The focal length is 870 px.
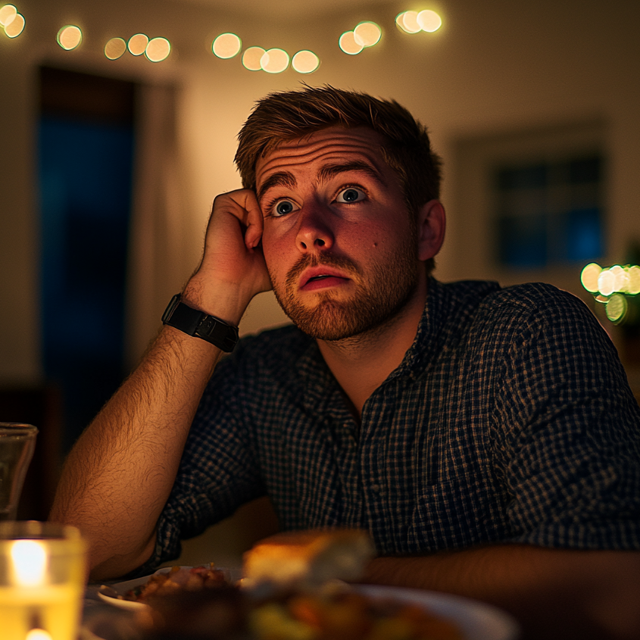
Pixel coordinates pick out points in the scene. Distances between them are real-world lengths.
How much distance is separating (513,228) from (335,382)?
11.7ft

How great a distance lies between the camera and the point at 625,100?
423cm

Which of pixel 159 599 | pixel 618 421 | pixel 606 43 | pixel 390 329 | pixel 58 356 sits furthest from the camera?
pixel 58 356

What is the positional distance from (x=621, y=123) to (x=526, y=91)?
603mm

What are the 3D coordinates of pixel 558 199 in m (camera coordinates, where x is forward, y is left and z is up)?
(4.66, -1.28, 0.65)

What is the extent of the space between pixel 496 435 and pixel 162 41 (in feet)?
15.2

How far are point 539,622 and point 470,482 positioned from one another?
363mm

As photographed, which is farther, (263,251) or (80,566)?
(263,251)

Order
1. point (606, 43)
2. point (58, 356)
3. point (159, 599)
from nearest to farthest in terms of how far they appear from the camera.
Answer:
point (159, 599) < point (606, 43) < point (58, 356)

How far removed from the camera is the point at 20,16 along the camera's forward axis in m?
4.72

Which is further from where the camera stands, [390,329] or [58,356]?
[58,356]

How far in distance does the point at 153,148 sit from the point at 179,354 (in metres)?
4.22

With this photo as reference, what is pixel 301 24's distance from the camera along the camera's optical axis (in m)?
5.78

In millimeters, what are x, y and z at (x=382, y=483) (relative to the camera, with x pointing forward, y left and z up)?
(1361, -97, -256)

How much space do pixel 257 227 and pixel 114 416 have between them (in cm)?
43

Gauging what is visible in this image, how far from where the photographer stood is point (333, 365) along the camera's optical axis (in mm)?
1544

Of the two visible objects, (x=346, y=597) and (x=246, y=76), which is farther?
(x=246, y=76)

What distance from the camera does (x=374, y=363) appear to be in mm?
1521

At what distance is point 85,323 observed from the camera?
537 centimetres

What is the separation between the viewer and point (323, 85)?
1636mm

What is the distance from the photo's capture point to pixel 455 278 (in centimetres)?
492

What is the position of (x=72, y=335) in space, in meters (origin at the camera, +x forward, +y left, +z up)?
(5.33, 1.51, -0.10)

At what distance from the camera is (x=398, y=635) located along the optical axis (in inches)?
23.5
